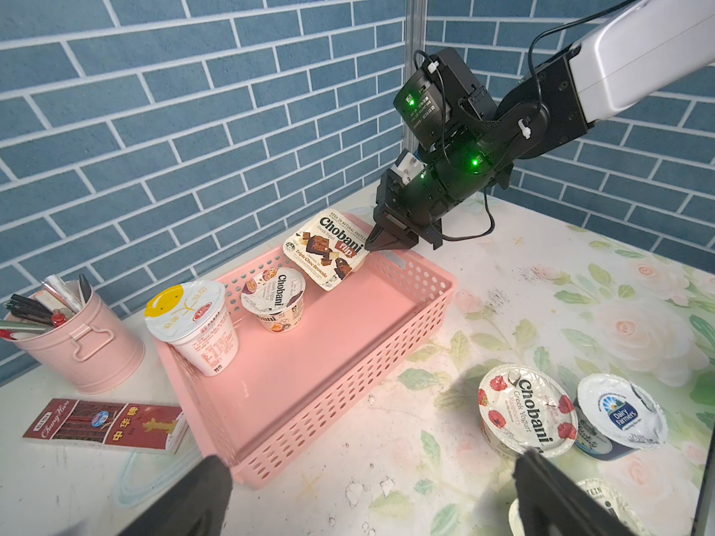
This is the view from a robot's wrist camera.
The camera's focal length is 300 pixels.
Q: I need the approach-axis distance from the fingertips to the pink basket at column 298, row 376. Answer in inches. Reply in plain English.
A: The gripper's remaining advance to be level with the pink basket at column 298, row 376 is 9.8 inches.
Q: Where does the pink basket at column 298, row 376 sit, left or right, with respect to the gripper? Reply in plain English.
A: From the hand's current position, the pink basket at column 298, row 376 is to the left.
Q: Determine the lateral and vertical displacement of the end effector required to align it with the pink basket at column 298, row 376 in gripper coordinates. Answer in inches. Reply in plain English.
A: The in-plane displacement from the gripper axis to the pink basket at column 298, row 376 amounts to 3.9 inches left and 7.8 inches down.
